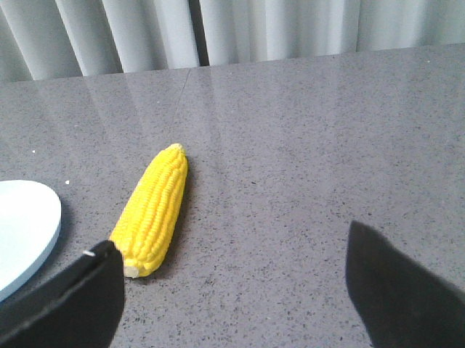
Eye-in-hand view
How far across, left or right, is the corn from the jaws?
Answer:
7.9 centimeters to the left
Is the corn still farther away than 20 centimeters along the line the tool tip is pointing? True or false?
Answer:
false
